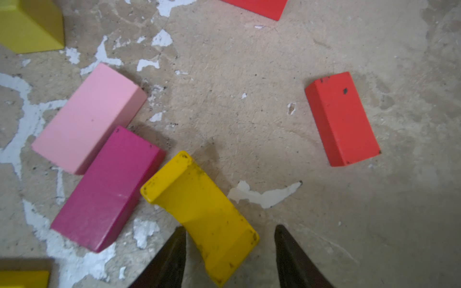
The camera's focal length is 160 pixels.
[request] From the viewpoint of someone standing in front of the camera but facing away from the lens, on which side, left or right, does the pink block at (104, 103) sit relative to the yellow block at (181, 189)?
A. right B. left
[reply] B
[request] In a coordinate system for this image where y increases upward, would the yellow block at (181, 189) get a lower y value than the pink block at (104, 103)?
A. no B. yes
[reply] B
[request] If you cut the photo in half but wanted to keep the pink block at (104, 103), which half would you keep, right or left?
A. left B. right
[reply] A
